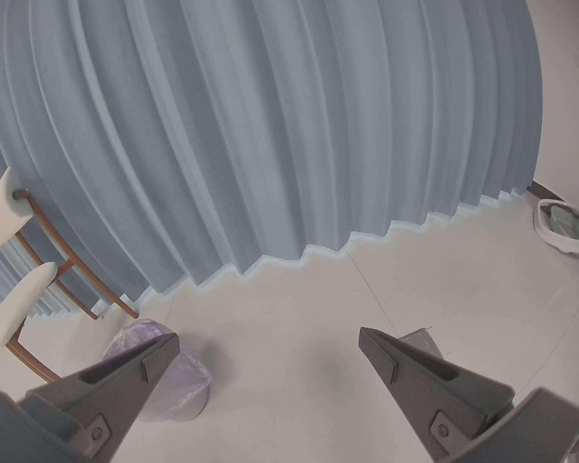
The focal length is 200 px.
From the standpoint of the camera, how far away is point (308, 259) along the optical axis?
2.575 ft

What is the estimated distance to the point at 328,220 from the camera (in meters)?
0.704

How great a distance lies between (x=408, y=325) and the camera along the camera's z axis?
0.487 meters

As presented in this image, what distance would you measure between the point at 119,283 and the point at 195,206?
50.4 centimetres

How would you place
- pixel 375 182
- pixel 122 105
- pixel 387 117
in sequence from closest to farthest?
pixel 122 105 → pixel 387 117 → pixel 375 182

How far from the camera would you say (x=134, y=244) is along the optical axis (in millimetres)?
613

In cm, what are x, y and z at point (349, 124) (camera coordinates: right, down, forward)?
(19.0, -33.0, 55.7)

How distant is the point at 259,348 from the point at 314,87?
2.487 feet

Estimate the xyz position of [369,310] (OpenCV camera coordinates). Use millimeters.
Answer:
(248, 239, 557)

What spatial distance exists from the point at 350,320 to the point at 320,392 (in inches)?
8.86

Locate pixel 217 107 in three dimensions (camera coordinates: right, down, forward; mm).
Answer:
(-201, -363, 492)

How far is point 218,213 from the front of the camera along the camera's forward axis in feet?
1.969

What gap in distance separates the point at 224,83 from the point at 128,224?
575mm

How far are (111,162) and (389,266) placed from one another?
3.403ft

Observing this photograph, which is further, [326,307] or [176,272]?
[176,272]

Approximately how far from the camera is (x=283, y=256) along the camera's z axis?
0.791 m

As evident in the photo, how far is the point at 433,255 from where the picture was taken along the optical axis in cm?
65.6

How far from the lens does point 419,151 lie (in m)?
0.599

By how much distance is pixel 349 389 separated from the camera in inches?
15.65

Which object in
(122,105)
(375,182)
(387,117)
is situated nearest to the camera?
(122,105)

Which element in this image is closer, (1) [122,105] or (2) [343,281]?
(1) [122,105]

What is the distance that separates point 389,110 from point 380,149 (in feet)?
0.425

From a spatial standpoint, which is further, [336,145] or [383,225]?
[383,225]
